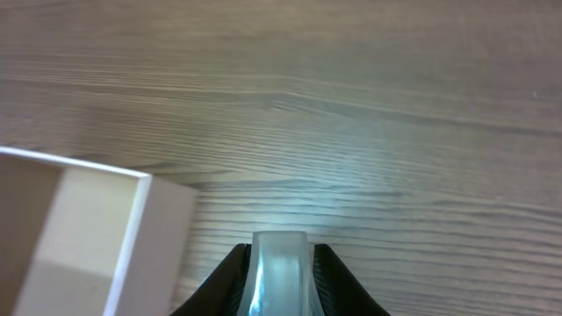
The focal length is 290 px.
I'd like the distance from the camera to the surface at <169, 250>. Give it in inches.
11.1 in.
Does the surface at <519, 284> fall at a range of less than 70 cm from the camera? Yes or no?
Yes.
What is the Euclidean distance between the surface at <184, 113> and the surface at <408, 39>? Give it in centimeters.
28.8 cm.
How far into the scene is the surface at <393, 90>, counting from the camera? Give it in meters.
0.327 m.
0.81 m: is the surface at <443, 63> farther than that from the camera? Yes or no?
No.
